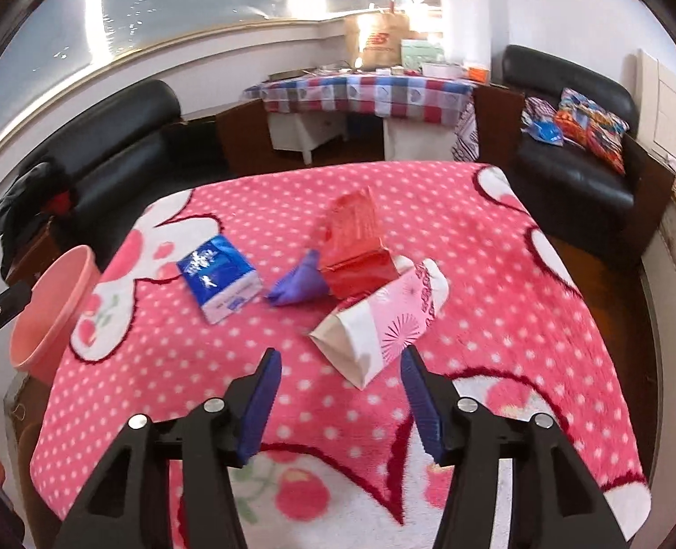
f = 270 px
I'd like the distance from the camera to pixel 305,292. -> Approximately 18.9 centimeters.
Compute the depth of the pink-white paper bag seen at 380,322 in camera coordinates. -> Looks like 15.7 centimeters.
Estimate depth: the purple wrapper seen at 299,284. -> It's about 18.9 centimeters away.
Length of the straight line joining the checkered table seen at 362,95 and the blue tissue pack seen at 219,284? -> Somewhere around 118.5 centimeters.
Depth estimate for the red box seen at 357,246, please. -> 15.7 centimeters from the camera.
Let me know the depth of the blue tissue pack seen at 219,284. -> It's 19.5 centimeters away.
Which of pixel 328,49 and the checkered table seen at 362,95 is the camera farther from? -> Farther: pixel 328,49
